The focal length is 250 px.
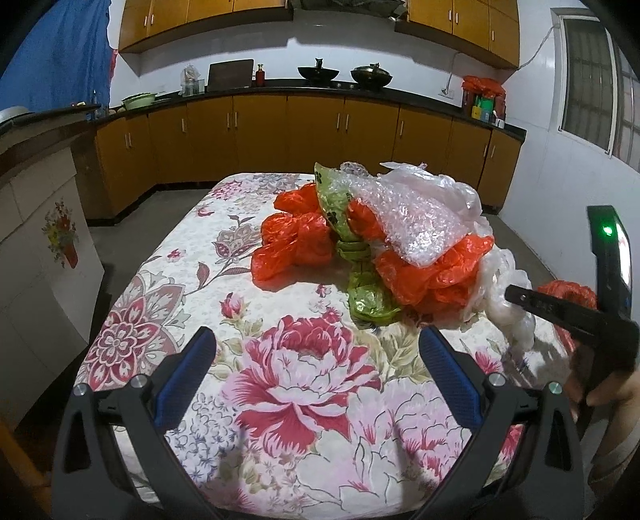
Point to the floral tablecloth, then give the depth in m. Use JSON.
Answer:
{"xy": [280, 384], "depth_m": 0.170}

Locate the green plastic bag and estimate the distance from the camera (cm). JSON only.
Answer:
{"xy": [334, 200], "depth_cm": 23.9}

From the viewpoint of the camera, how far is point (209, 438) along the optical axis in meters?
0.126

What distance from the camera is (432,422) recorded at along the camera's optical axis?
0.472 ft

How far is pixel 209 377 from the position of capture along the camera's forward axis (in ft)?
0.545

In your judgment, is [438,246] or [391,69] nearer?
[438,246]

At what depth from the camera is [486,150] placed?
1.469 metres

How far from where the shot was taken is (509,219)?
167.5 centimetres

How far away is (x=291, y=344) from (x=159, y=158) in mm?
2074

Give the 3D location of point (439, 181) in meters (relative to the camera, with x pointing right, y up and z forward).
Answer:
(0.139, 0.092, 0.247)

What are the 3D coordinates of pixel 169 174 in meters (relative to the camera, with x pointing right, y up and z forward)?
(-1.222, 0.709, 1.655)

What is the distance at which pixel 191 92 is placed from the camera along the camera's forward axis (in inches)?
61.26

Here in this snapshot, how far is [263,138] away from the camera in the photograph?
1.529 m

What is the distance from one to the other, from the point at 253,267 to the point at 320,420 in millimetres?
166

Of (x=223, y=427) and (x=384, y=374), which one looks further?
(x=384, y=374)

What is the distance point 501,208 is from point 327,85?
185.0 centimetres

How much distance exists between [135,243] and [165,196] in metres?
0.686

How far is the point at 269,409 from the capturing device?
5.98 inches

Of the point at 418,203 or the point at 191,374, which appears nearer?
the point at 191,374
